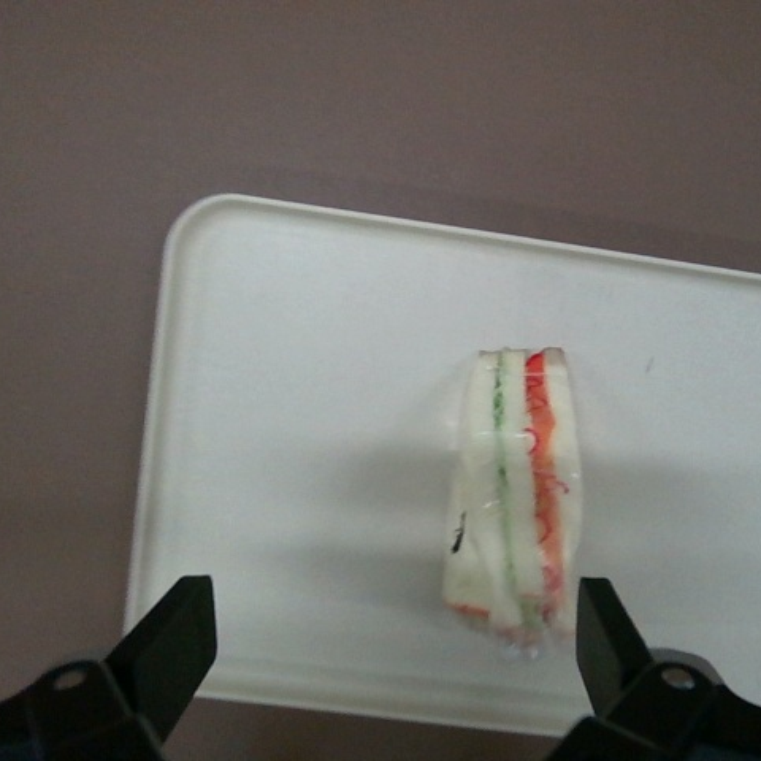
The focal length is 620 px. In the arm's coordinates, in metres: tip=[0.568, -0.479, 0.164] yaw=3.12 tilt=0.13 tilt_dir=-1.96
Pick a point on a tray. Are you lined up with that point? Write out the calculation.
Tray: pixel (321, 332)
Going straight down, the gripper lands at: (408, 471)
Error right in the picture ≈ -0.045 m
Error up in the picture ≈ 0.075 m
Picture right, in the arm's axes = (cos(yaw), sin(yaw)) = (cos(3.12), sin(3.12)) = (-1.000, 0.022)
Picture up, in the arm's axes = (-sin(yaw), cos(yaw)) = (-0.022, -1.000)
Move = error right × picture right + error up × picture up = -0.045 × (-1.000, 0.022) + 0.075 × (-0.022, -1.000) = (0.043, -0.076) m
Goal = tip + move = (0.568, -0.479) + (0.043, -0.076) = (0.611, -0.555) m
Length of the move = √(0.043² + (-0.076)²) = 0.087 m
Lined up (within 0.02 m)? 0.087 ≥ 0.02, so no
